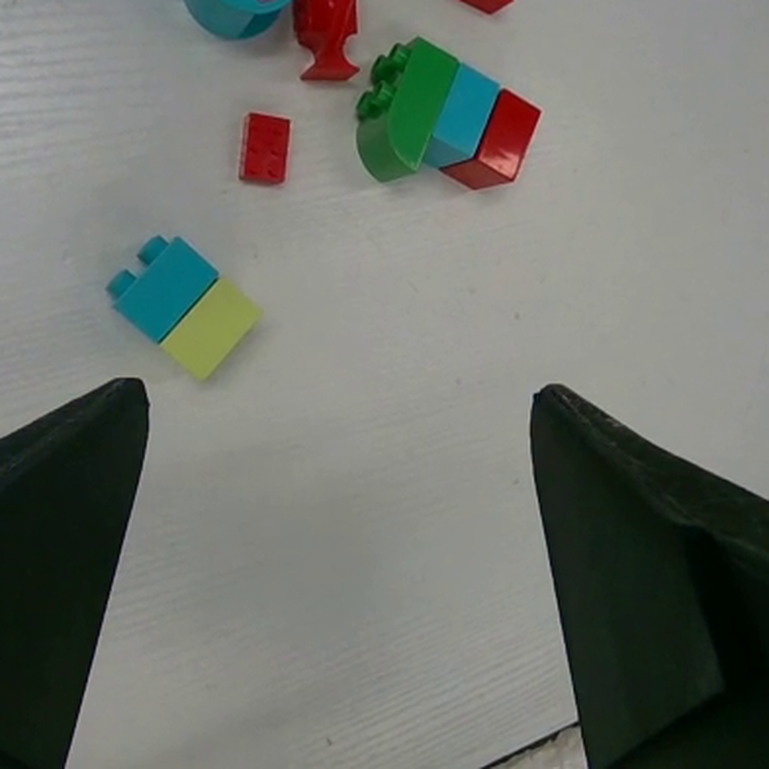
> If a zoomed-in crop is centered on the small green plastic brick at (398, 112) and I want it on the pale yellow-green square plastic brick at (220, 319) instead, which way do I slide the crop, right or left?
A) left
B) right
A) left
> If this photo were flipped upside down, would the pale yellow-green square plastic brick at (220, 319) appear above the small green plastic brick at (398, 112)?
A) yes
B) no
A) yes
> To crop the pale yellow-green square plastic brick at (220, 319) out of this picture while leaving the small green plastic brick at (398, 112) in, which edge, right or left, should the crop come from?
A) left
B) right
A) left
> If y counts upward from the bottom of the image, does min(y of the pale yellow-green square plastic brick at (220, 319), y of the small green plastic brick at (398, 112)) equal the y of the pale yellow-green square plastic brick at (220, 319)?
A) no
B) yes
B) yes
